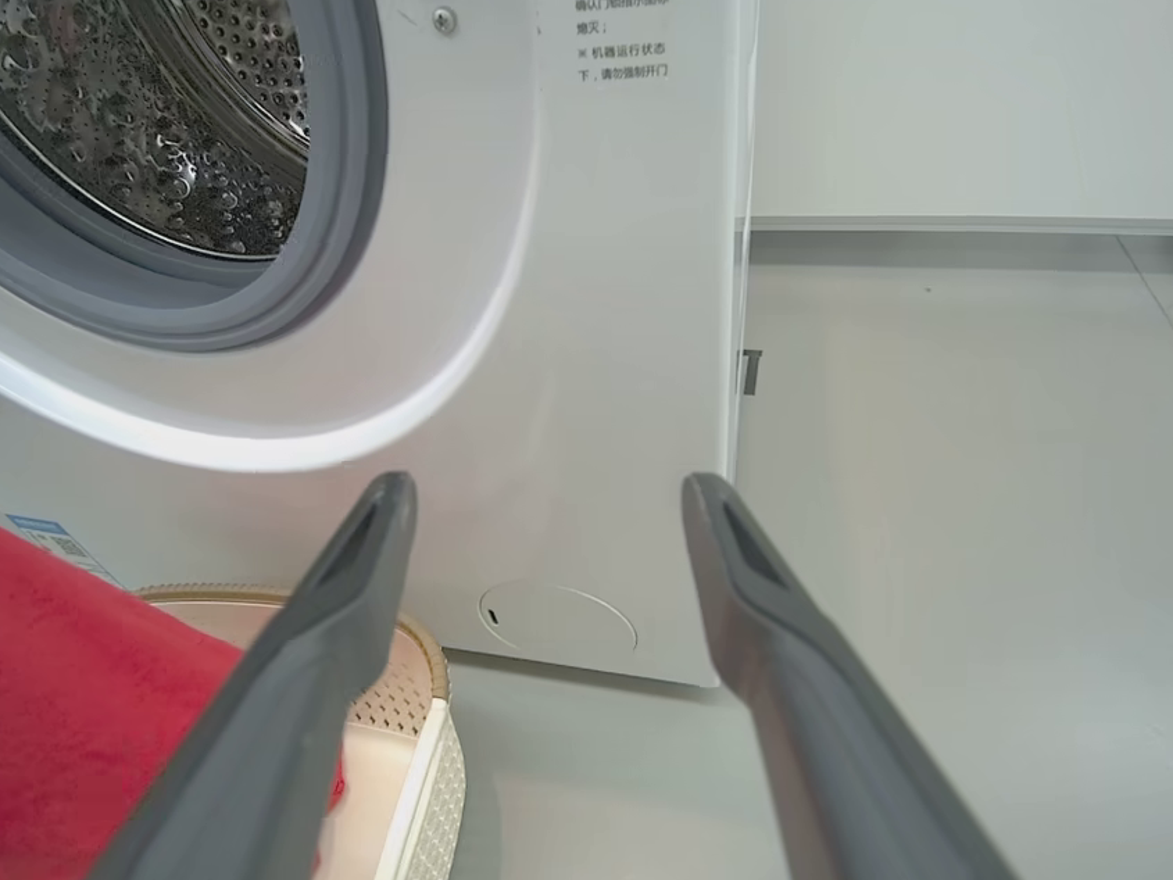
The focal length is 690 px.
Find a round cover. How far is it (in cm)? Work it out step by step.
Position in the image: (557, 621)
Edge pixels: (482, 615), (636, 635)
Apparent size = √((636 − 482)² + (635 − 615)²) = 155 px
Actual size ≈ 10.5 cm
Distance from the camera = focal length × actual size / apparent size = 690 × 10.5 / 155 = 46.7 cm
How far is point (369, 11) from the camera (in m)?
0.238
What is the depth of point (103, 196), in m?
0.437
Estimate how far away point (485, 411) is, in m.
0.332
